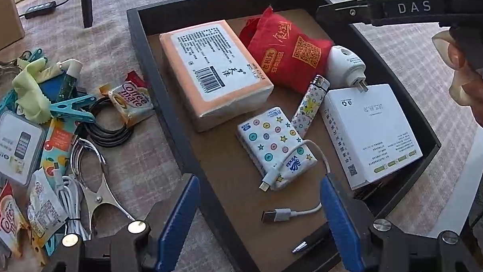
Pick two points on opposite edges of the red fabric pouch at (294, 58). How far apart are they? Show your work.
Real span: about 12.1 cm
Endpoints: (243, 28), (323, 75)
Span in pixels = sqrt((323 - 243)^2 + (75 - 28)^2) = 93 px
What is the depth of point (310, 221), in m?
0.240
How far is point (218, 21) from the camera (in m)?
0.278
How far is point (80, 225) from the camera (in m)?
0.161
